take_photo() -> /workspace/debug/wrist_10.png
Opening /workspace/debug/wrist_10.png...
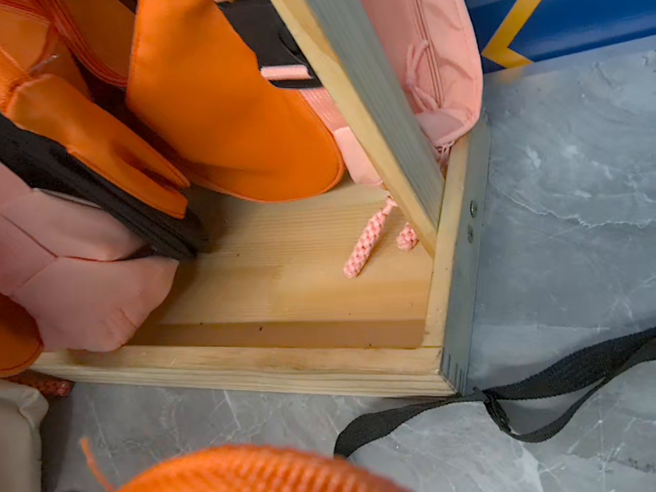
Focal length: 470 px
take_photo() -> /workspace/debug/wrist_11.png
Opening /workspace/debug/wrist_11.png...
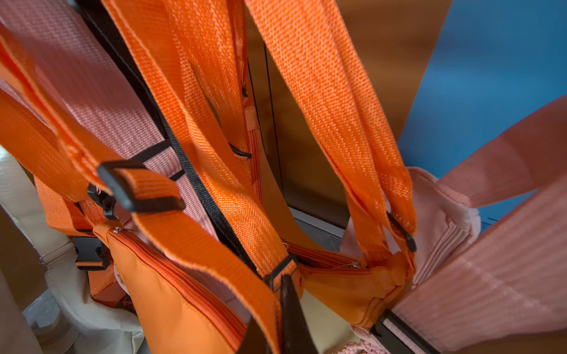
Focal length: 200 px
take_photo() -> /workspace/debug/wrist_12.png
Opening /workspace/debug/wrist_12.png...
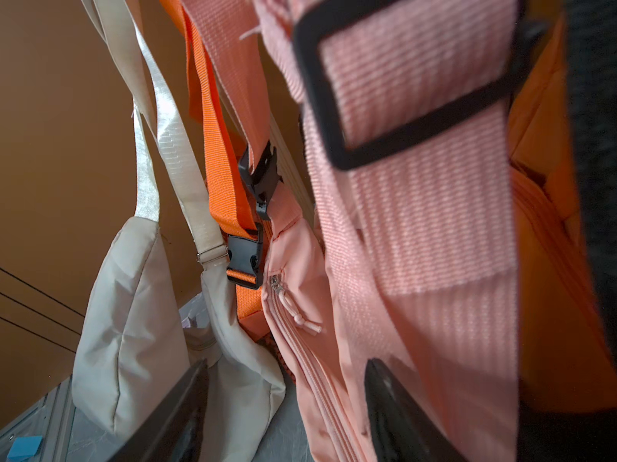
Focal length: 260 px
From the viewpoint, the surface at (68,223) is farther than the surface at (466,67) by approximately 35.0 centimetres.
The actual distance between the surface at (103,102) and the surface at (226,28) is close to 36.8 centimetres.
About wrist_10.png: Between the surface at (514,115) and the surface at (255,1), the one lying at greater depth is the surface at (514,115).
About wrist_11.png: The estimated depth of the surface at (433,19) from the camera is 18.8 centimetres.
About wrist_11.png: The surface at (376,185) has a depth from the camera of 11.0 centimetres.
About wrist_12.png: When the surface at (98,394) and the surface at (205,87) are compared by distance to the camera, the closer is the surface at (205,87).
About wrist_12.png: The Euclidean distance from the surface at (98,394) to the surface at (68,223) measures 32.1 centimetres.
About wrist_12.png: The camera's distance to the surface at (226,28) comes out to 12.2 centimetres.
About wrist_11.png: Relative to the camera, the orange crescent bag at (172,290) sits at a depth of 15.5 centimetres.
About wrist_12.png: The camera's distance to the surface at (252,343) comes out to 29.9 centimetres.
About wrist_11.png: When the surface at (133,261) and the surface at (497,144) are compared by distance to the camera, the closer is the surface at (497,144).
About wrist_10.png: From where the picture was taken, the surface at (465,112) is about 34.8 centimetres away.
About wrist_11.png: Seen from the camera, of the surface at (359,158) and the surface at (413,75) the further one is the surface at (413,75).
